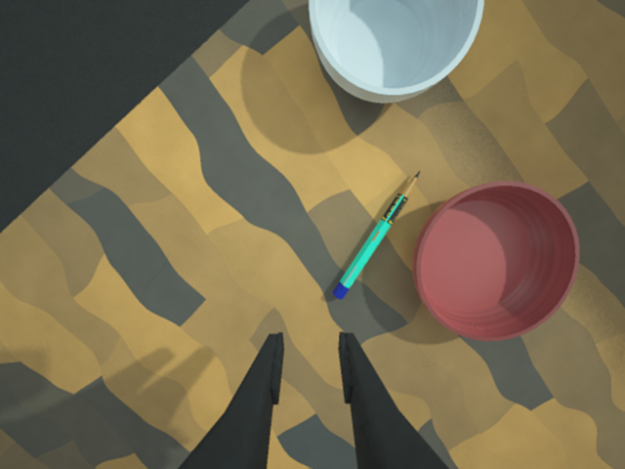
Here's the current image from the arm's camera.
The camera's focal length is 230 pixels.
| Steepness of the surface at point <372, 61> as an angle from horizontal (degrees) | 0 |
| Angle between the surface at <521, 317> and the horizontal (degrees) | 74 |
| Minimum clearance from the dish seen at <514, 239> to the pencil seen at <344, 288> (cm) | 1.6 |
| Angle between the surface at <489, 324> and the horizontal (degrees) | 69 |
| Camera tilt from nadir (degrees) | 7 |
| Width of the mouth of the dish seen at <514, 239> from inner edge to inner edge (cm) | 8.9 |
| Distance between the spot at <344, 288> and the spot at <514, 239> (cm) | 11.6 |
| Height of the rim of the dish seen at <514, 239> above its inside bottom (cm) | 1.9 |
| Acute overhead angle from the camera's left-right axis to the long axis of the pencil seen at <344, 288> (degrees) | 58 |
